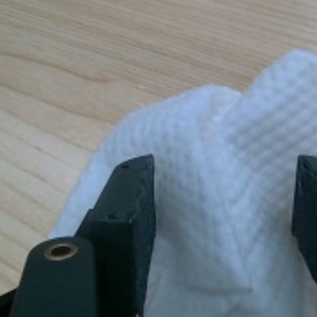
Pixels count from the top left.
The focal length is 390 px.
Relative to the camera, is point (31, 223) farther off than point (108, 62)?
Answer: No.
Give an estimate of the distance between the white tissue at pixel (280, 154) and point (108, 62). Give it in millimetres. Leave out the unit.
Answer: 78
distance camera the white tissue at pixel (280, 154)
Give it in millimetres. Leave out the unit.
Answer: 104
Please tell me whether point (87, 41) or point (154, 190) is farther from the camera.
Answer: point (87, 41)
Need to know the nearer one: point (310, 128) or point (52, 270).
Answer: point (52, 270)
